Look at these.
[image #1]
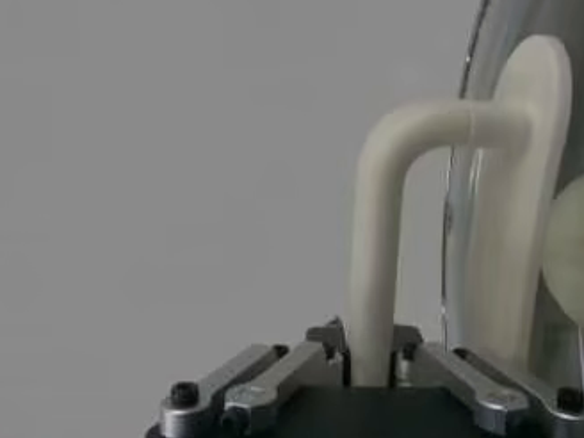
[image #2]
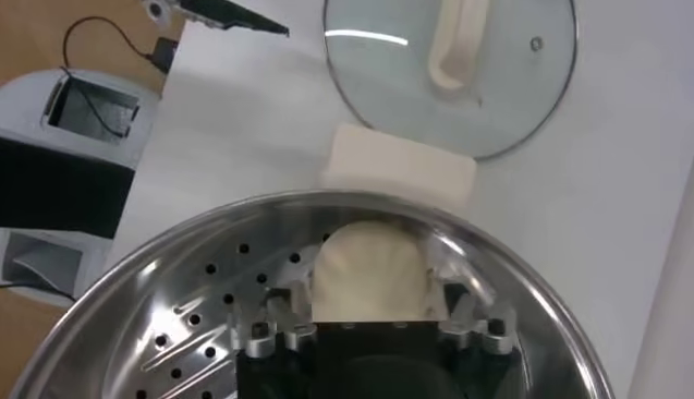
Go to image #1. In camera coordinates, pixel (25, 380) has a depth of 57cm.
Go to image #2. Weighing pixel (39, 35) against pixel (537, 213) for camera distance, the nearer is pixel (537, 213).
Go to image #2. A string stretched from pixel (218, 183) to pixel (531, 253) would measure 35cm.
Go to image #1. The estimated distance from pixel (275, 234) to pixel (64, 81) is 22cm.
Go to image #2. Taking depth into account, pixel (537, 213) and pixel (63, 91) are 103cm apart.
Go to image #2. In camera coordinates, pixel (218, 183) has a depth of 37cm.
